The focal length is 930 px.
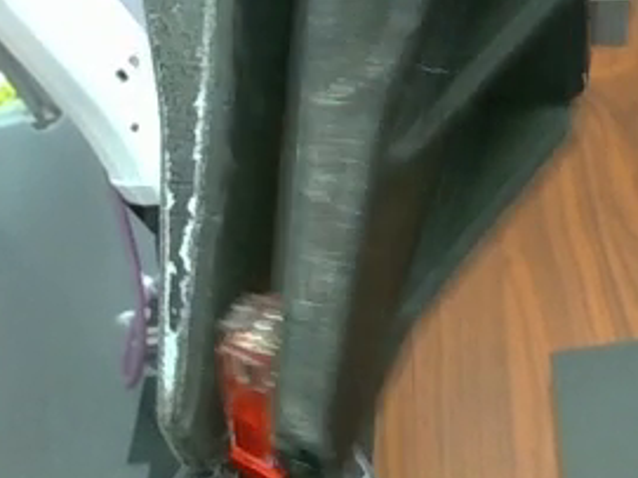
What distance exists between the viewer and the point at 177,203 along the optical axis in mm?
110

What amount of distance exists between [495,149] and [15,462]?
0.55m

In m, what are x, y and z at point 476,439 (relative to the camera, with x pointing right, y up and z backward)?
(0.090, -0.114, -0.523)

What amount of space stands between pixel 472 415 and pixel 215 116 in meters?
0.45

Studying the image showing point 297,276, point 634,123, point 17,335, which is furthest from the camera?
point 17,335

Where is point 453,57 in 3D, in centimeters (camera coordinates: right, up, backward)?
(1.8, 2.4, -12.6)

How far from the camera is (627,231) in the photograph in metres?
0.58

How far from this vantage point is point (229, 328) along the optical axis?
11.0cm

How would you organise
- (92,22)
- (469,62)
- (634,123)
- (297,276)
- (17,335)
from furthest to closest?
(17,335)
(634,123)
(92,22)
(469,62)
(297,276)

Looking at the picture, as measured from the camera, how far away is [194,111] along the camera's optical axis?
0.11 metres

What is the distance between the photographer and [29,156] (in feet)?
2.76

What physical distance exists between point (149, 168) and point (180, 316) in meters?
0.41

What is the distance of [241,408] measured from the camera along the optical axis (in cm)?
11.3

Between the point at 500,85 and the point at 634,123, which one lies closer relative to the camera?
the point at 500,85

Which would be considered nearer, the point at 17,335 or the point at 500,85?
the point at 500,85

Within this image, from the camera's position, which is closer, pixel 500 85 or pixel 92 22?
pixel 500 85

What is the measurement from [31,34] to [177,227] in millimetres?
379

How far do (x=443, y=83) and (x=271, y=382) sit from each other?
4.5 cm

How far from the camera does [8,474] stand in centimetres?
61.1

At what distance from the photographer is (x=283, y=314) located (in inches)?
4.09

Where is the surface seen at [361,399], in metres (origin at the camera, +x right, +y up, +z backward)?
(0.005, -0.019, -0.111)

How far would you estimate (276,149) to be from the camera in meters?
0.12

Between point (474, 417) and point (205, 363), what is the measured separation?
17.52 inches
